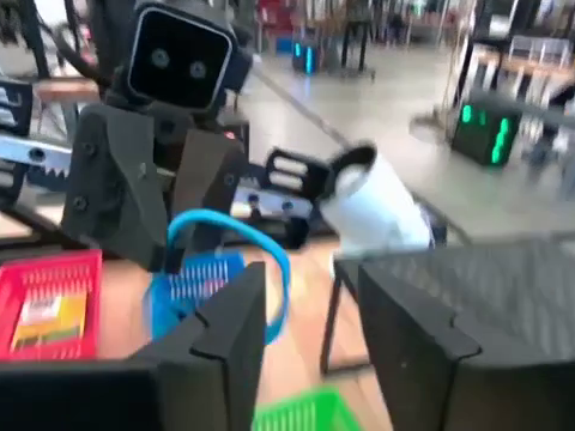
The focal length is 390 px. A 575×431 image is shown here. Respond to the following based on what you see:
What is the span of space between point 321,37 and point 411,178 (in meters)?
3.191

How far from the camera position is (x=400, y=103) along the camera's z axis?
16.587 feet

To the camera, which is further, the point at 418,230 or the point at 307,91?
the point at 307,91

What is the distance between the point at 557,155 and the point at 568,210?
2.930ft

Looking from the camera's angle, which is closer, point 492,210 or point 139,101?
point 139,101

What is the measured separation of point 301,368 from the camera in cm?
42.7

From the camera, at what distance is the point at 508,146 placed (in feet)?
10.518

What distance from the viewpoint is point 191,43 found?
0.610ft

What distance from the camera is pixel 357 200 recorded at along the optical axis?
45.5 cm

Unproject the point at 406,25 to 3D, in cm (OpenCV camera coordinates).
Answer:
(164.4, -262.1, 535.7)

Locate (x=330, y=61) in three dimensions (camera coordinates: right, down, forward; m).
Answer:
(0.595, -2.163, 5.454)

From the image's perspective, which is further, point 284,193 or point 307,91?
point 307,91

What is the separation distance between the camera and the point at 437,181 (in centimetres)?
304.1

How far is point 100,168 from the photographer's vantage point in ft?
0.537

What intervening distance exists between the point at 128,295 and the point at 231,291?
0.483 metres

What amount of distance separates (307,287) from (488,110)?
3234 millimetres

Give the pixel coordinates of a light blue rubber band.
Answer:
(240,240)

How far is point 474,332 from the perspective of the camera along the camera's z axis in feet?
0.224
